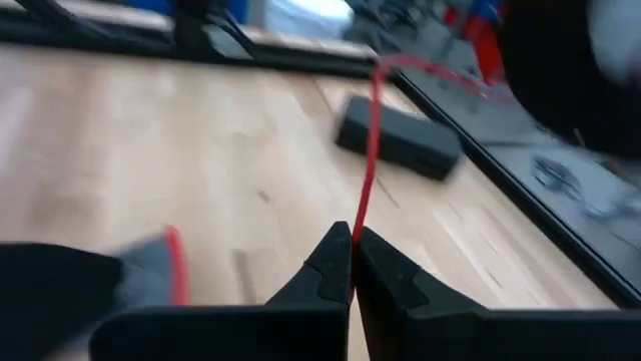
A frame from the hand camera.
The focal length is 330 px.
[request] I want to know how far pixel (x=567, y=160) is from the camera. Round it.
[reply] ~99 inches.
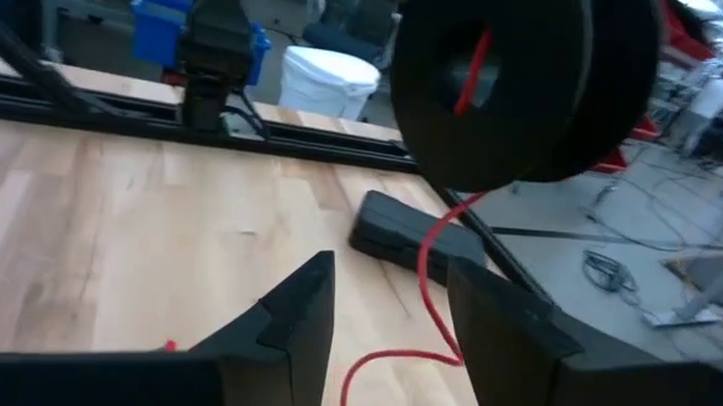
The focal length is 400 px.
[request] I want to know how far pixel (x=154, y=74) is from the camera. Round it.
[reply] ~82 inches.
